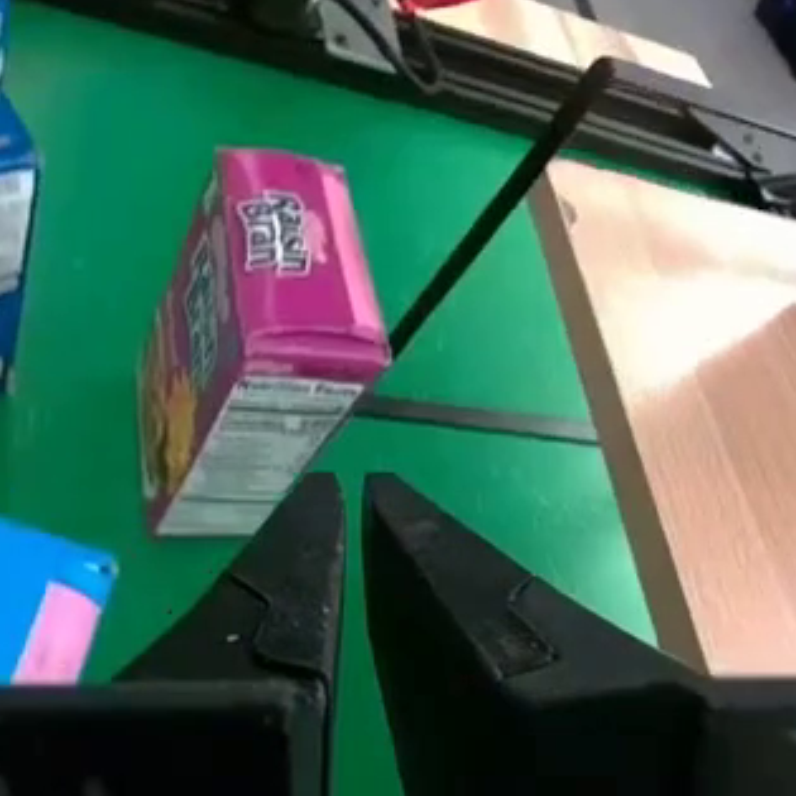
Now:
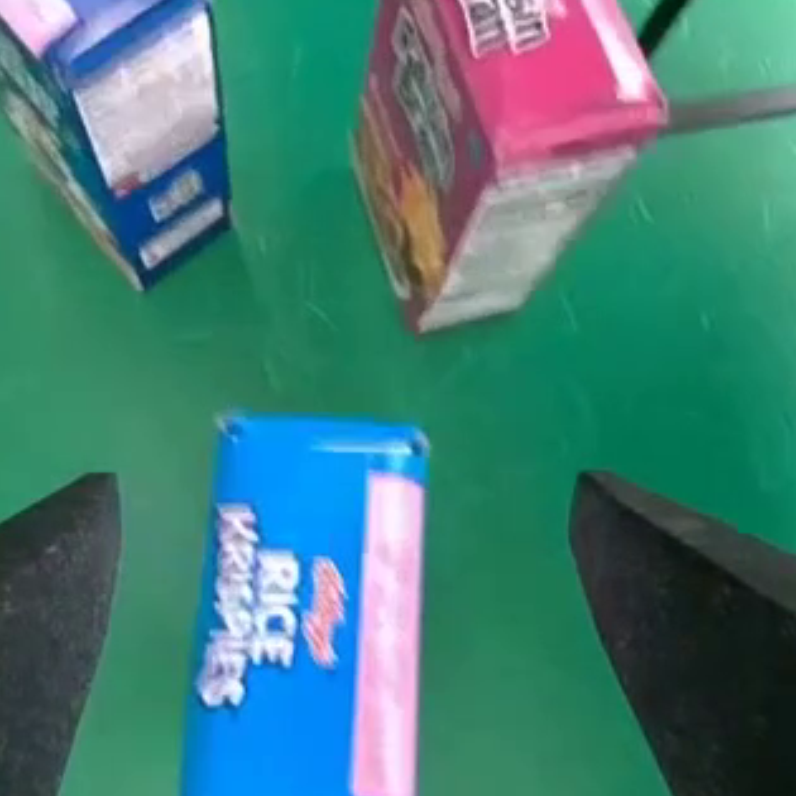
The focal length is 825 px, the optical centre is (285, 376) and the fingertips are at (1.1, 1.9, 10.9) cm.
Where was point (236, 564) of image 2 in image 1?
out of view
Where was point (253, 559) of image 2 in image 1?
out of view
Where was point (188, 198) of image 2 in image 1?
out of view
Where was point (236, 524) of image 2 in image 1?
out of view
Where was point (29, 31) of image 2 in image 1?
out of view
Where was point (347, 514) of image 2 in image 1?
[16, 612]
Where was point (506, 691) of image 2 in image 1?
out of view
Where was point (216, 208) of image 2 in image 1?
out of view
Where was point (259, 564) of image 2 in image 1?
out of view
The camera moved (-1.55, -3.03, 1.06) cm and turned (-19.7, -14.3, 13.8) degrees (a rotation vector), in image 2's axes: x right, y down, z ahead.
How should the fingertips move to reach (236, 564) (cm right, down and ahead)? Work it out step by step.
Match in image 1: out of view, so can't triangulate
Depth ≈ 14.7 cm
Right of the camera = (x - centre x) · depth / focal length = (236 - 285) · 14.7 / 825 = -0.9 cm
Down from the camera = (y - centre y) · depth / focal length = (564 - 376) · 14.7 / 825 = 3.3 cm
From the fingertips = (right, down, depth) - fingertips = (-0.9, 3.3, 14.7) - (1.1, 1.9, 10.9) = (-2.0, 1.4, 3.8) cm
Between the fingers? no
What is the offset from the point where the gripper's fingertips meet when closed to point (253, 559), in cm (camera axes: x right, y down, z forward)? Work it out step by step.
Match in image 1: out of view, so can't triangulate
Depth ≈ 14.7 cm
Right of the camera = (x - centre x) · depth / focal length = (253 - 285) · 14.7 / 825 = -0.6 cm
Down from the camera = (y - centre y) · depth / focal length = (559 - 376) · 14.7 / 825 = 3.3 cm
From the fingertips = (right, down, depth) - fingertips = (-0.6, 3.3, 14.7) - (1.1, 1.9, 10.9) = (-1.7, 1.4, 3.8) cm
Between the fingers? no
